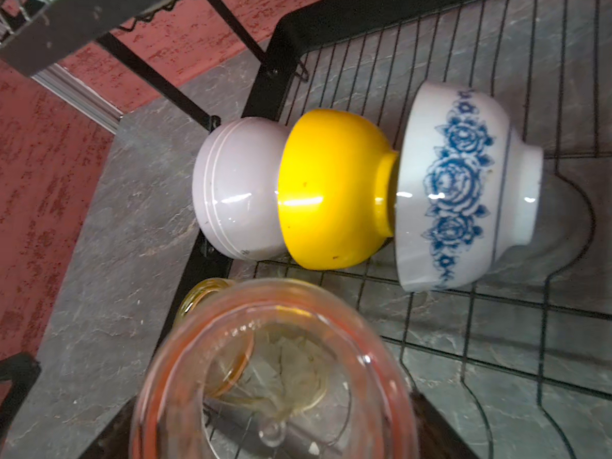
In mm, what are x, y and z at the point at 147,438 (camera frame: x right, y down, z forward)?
(-34, 41, 71)

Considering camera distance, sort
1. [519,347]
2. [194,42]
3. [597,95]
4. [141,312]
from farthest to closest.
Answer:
[194,42]
[141,312]
[597,95]
[519,347]

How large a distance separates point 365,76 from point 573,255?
22.3cm

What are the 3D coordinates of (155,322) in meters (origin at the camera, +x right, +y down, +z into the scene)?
(-0.180, 0.104, 0.399)

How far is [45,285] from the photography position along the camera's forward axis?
0.58 metres

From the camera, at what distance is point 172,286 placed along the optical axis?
408 millimetres

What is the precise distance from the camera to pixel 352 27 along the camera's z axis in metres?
0.36

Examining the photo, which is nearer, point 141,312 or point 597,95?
point 597,95

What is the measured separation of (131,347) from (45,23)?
36.5 centimetres

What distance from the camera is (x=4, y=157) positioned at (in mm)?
546

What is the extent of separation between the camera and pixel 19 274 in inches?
21.63

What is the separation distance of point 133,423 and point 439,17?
1.184ft

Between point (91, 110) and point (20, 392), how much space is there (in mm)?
645

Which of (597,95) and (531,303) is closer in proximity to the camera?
(531,303)

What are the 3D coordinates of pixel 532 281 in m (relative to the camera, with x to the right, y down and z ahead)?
(0.138, 0.030, 0.233)

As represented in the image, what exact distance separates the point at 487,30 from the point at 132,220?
48.8 cm

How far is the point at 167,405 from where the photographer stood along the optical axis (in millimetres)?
74

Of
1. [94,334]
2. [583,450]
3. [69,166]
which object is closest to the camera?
[583,450]

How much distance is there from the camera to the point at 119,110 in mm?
712

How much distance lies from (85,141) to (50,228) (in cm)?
18.5

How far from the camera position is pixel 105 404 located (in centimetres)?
39.4

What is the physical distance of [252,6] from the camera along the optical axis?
0.49 m

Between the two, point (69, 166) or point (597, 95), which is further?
point (69, 166)
